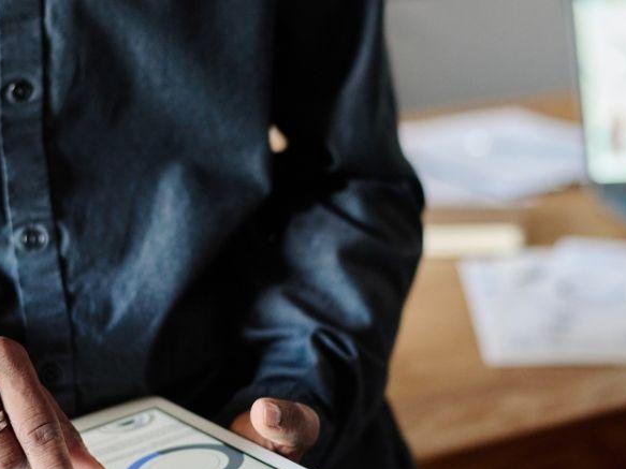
Operator: distance from camera to the office chair located at (481, 34)?
Robot: approximately 2.41 m
